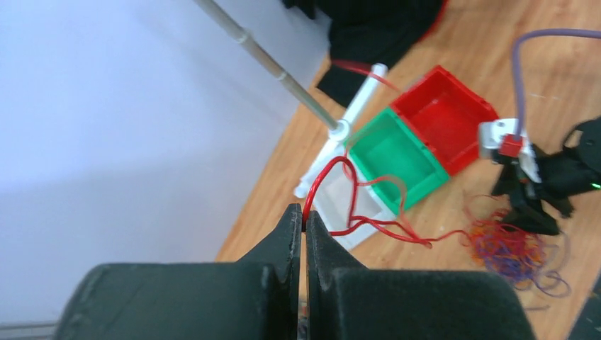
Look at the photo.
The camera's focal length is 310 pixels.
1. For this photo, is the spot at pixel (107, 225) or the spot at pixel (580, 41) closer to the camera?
spot at pixel (580, 41)
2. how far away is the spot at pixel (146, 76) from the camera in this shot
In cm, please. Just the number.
58.1
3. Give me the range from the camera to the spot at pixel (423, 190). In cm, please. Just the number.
56.4
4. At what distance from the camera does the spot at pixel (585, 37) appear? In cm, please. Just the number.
52.8
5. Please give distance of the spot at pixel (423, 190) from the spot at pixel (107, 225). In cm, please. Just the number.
63.5
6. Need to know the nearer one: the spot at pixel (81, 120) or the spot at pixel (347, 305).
spot at pixel (347, 305)
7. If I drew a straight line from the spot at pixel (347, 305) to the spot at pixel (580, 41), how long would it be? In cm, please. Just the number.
73.0
